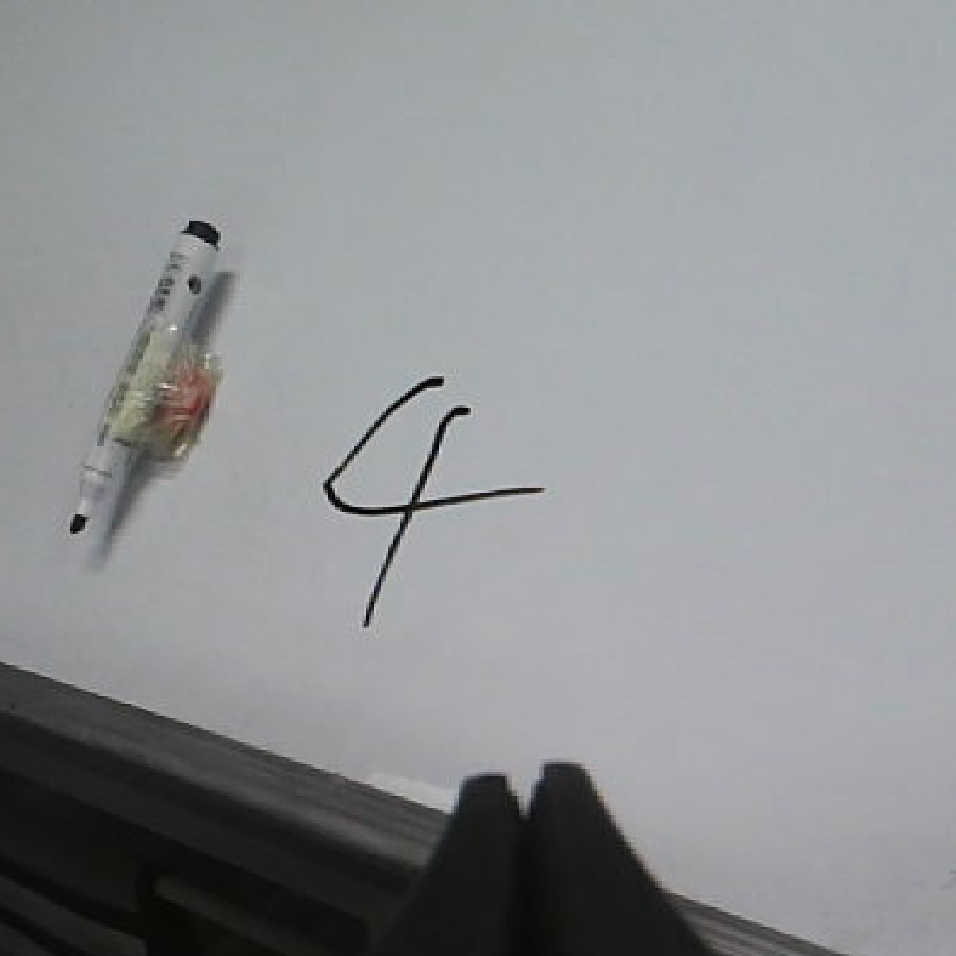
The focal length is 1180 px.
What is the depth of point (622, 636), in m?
0.34
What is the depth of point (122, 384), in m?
0.46
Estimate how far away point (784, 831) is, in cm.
29.8
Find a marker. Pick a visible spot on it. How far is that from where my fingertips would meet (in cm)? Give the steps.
Where the fingertips would meet: pixel (536, 860), depth ≈ 11.7 cm
Marker: pixel (188, 272), depth ≈ 46.2 cm
Forward = object depth − fingertip depth = 46.2 − 11.7 = 34.5 cm
Right of the fingertips ≈ -13.3 cm
Down from the fingertips ≈ -13.4 cm
Distance = √(forward² + right² + down²) = √(34.5² + (-13.3)² + (-13.4)²) = 39.3 cm
